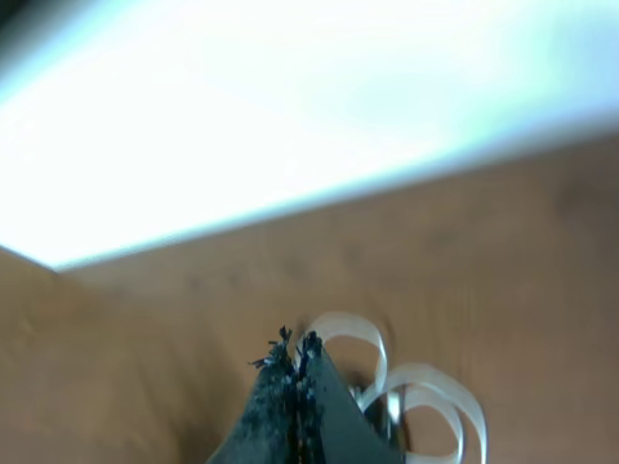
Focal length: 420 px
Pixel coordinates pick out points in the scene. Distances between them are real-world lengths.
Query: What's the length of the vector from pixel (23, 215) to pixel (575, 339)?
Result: 823 millimetres
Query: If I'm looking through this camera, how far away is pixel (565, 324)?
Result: 362 millimetres
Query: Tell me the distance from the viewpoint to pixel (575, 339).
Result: 354 millimetres
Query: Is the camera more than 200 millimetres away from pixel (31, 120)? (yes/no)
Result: Yes
